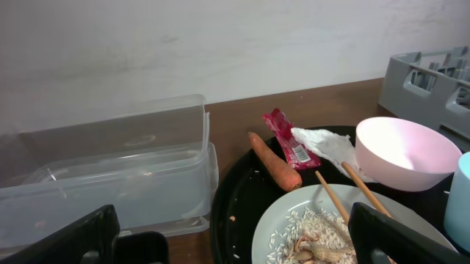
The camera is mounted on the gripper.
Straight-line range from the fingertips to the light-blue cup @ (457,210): 10.2 inches.
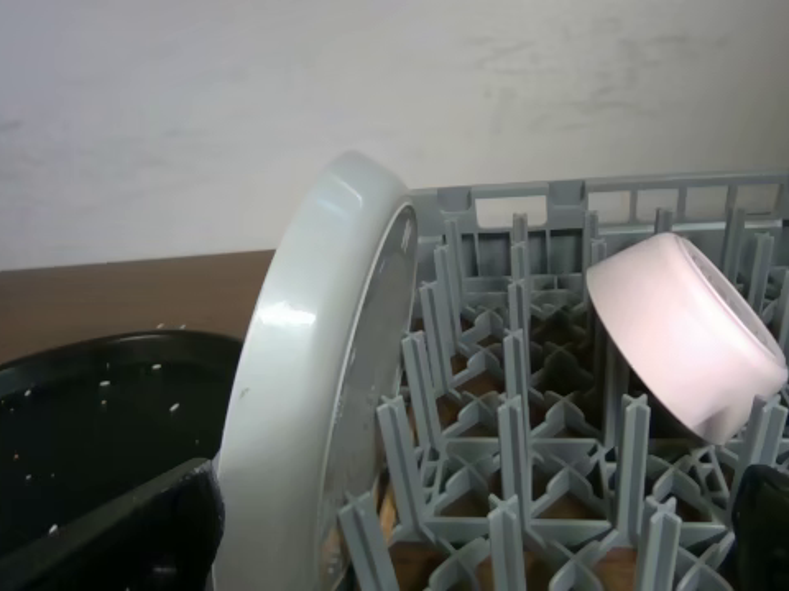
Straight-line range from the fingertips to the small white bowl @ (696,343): 7.6 inches.
